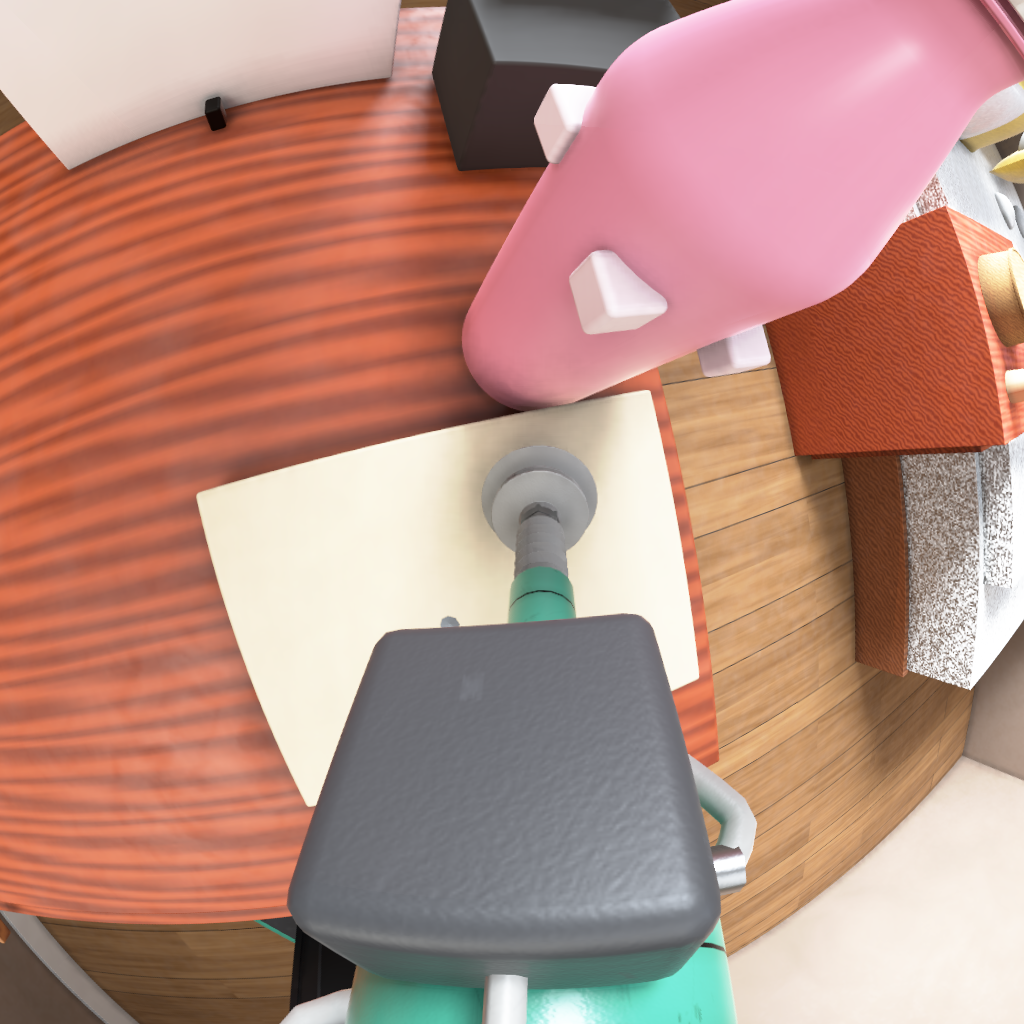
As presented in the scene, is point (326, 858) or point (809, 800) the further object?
point (809, 800)

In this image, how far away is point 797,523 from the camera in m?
1.280

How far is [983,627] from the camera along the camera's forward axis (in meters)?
0.936

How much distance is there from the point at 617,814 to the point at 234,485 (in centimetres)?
20.4

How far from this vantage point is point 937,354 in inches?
29.07

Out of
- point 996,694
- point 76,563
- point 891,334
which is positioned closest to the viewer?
point 76,563

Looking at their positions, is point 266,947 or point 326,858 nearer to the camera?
point 326,858

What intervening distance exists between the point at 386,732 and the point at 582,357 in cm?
13.2

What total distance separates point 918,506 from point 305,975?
1.828m

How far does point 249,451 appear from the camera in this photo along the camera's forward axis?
0.707ft

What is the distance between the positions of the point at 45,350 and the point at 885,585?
5.954 ft

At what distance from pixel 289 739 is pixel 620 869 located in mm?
219

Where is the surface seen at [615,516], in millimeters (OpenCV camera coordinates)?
(49, 2, 233)

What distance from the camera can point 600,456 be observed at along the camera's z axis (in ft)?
0.753

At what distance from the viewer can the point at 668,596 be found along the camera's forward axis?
243 mm

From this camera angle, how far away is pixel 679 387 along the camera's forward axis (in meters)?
1.154

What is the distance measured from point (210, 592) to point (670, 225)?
9.58 inches

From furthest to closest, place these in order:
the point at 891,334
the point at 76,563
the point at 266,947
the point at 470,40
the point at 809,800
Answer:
the point at 809,800 > the point at 266,947 > the point at 891,334 > the point at 76,563 > the point at 470,40

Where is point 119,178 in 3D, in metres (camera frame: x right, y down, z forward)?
(-0.235, -0.199, 0.180)

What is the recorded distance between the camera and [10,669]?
17.5 cm

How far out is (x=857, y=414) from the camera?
3.309 feet

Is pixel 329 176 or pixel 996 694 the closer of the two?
pixel 329 176

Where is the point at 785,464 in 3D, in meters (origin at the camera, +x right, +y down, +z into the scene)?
(0.780, -0.136, 1.258)
